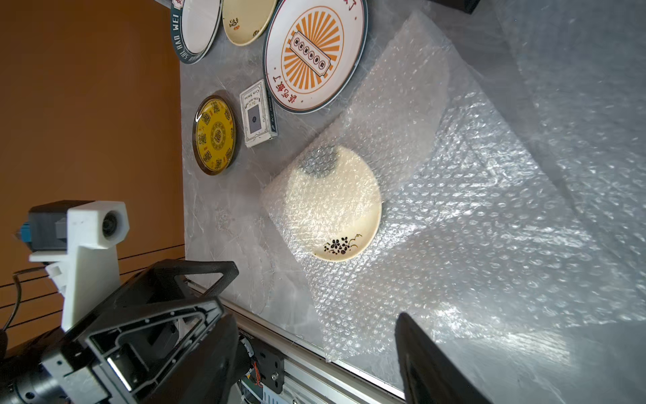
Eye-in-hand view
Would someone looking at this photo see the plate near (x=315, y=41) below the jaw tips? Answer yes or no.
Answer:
no
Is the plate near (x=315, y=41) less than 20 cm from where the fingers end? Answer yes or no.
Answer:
no
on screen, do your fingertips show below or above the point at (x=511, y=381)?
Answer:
above
